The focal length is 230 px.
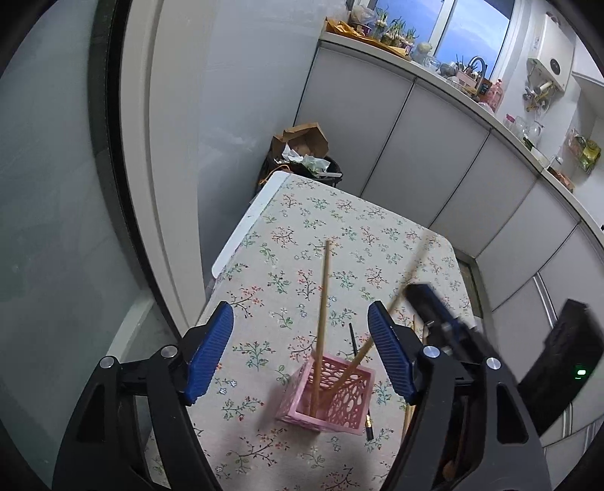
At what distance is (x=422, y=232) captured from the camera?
0.620 meters

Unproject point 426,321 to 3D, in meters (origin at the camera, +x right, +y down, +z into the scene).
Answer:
(0.089, 0.053, 0.144)

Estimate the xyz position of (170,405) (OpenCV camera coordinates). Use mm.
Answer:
(-38, 45, 47)

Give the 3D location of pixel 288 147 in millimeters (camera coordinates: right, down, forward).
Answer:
(-47, -349, 766)

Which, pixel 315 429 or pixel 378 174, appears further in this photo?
pixel 378 174

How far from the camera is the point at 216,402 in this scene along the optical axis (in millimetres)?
227

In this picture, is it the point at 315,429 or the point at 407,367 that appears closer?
the point at 407,367

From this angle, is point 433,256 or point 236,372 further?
point 433,256

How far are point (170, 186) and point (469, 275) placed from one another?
1.463 metres

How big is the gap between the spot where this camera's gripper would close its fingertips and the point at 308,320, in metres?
0.238

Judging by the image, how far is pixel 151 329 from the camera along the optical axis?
188mm

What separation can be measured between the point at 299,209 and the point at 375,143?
1.951 feet

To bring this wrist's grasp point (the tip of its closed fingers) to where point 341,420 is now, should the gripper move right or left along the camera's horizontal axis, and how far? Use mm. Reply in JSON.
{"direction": "right", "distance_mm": 45}

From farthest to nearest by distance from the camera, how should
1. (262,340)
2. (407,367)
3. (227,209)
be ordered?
(227,209) > (262,340) > (407,367)

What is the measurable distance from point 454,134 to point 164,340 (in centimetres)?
112.1

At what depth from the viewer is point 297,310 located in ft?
1.188

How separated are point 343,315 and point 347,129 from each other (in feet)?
2.607

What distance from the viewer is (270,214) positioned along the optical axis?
48.5 centimetres

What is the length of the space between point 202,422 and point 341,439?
183mm

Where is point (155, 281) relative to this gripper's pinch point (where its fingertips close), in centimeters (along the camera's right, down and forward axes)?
(-12.2, -0.6, 3.5)

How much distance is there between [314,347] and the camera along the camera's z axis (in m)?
0.326

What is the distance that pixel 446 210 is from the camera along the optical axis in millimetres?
985

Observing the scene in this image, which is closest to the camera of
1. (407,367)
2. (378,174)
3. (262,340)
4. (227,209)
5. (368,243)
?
(407,367)

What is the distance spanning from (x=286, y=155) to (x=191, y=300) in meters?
0.629

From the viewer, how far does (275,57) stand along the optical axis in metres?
0.443

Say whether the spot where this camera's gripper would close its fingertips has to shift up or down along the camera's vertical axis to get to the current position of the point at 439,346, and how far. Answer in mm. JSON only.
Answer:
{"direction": "down", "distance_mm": 22}

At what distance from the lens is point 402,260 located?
51.8 cm
